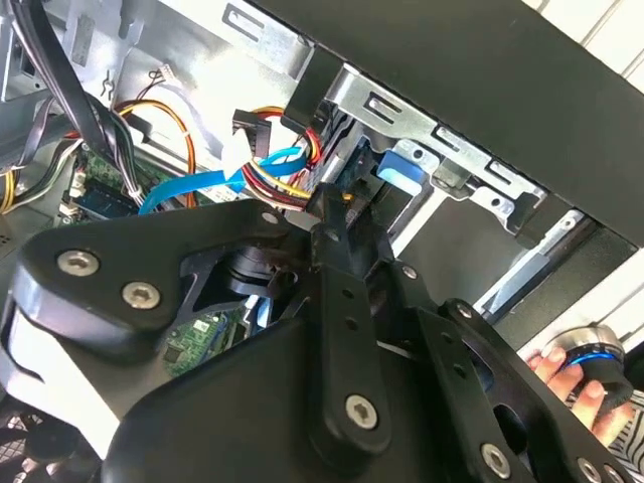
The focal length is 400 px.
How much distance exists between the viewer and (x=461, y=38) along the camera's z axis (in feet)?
0.353

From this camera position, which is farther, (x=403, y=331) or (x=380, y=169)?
(x=380, y=169)

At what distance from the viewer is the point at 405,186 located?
143 mm

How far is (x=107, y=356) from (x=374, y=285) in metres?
0.083

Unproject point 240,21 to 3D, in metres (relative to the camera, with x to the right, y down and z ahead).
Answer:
(-0.022, -0.061, 0.111)

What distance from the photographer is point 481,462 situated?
0.208 ft

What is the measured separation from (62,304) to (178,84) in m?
0.257

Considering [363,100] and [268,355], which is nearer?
[268,355]

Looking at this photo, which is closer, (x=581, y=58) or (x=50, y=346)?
(x=50, y=346)

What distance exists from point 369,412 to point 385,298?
0.187 feet

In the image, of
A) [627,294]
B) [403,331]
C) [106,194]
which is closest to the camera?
[403,331]

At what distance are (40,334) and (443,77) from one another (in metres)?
0.112

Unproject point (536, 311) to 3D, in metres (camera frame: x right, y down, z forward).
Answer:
(0.084, 0.028, 0.154)

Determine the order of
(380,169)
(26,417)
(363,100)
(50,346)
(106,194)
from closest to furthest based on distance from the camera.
(50,346) < (363,100) < (380,169) < (106,194) < (26,417)

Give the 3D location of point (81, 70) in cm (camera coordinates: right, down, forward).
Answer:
(-13.6, -9.6, 22.5)

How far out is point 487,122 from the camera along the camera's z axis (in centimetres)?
11.8

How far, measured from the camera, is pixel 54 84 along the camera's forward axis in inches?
6.36

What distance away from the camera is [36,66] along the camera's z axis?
15.8 cm

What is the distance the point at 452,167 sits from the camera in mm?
150

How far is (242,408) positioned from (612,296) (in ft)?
1.371

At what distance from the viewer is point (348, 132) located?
18.3 centimetres

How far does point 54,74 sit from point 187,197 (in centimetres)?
11.9

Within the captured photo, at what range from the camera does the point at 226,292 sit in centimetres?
10.6
